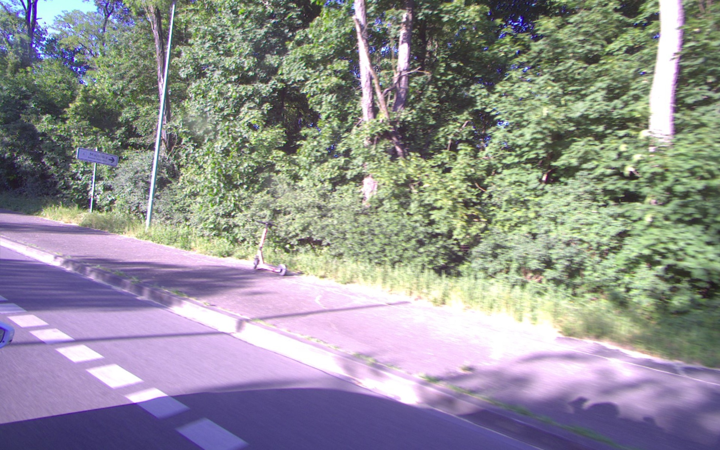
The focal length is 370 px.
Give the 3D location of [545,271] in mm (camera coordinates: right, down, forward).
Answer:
(3883, 742, 7824)

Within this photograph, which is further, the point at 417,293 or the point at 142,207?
the point at 142,207

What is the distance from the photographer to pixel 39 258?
28.9 feet

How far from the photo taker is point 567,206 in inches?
351

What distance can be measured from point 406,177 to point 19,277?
8.33 meters

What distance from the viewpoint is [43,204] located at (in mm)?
18335

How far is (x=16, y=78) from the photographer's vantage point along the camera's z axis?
21.6 meters

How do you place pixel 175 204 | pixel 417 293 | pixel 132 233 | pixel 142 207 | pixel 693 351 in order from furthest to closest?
pixel 142 207, pixel 175 204, pixel 132 233, pixel 417 293, pixel 693 351

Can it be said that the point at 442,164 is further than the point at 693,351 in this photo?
Yes

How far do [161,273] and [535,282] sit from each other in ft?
26.1

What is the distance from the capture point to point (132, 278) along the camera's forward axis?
7.01 metres

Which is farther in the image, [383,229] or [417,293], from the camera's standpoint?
[383,229]

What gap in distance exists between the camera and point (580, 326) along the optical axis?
20.0 ft

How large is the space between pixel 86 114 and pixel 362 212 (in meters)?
20.0

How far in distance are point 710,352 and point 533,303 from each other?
8.04 feet

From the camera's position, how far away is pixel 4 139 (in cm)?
1950

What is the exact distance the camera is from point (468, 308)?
23.5 feet

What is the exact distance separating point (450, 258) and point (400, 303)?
111 inches

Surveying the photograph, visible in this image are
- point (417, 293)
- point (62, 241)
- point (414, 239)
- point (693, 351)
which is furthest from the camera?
point (62, 241)

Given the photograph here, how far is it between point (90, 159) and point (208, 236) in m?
8.45

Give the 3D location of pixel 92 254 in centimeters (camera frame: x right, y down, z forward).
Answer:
(-663, 47, 911)

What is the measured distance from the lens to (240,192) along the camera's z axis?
1131 cm

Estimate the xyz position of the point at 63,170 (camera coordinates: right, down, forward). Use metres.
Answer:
(-15.37, -3.19, 19.10)
